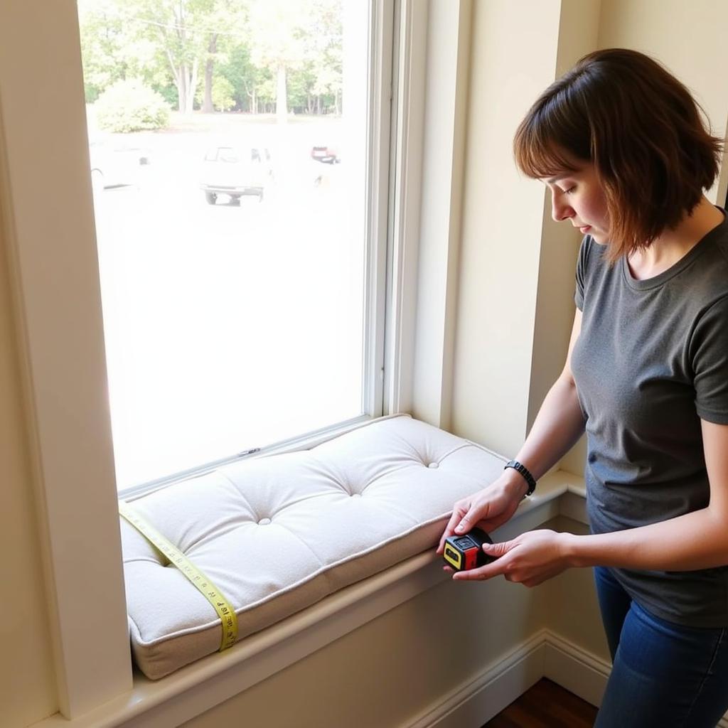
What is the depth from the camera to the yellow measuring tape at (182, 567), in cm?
123.7
